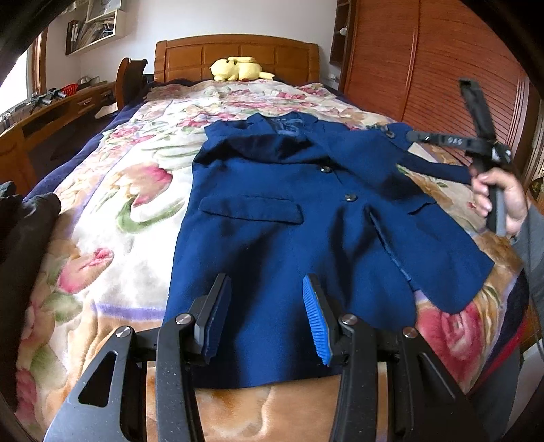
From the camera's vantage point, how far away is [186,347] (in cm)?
6.3

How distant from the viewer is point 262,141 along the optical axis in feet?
1.203

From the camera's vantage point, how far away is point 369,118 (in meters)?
0.733

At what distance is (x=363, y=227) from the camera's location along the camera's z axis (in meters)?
0.237

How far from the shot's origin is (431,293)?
170mm

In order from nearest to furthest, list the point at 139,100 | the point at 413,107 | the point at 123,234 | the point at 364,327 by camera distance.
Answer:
the point at 364,327, the point at 123,234, the point at 413,107, the point at 139,100

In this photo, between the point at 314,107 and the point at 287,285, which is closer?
the point at 287,285

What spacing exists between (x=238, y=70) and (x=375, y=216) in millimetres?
1486

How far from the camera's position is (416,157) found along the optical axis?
1.567 feet

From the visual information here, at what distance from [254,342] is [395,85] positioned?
4.603 ft

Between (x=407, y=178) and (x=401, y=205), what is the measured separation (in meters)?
0.109

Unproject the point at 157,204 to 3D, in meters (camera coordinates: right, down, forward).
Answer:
(-0.160, -0.035, 0.276)

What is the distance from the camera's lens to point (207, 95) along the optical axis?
1005 millimetres

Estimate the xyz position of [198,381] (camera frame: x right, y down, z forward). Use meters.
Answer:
(-0.044, 0.098, 0.102)

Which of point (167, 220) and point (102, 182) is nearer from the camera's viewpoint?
point (167, 220)

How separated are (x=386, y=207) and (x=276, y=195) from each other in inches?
6.99

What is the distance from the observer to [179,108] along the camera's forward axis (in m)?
0.779

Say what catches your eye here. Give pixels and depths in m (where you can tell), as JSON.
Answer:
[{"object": "navy jacket", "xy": [272, 231], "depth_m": 0.234}, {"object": "floral blanket", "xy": [112, 211], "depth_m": 0.257}, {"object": "wooden headboard", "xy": [226, 46]}, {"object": "wooden wardrobe", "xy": [435, 68]}]
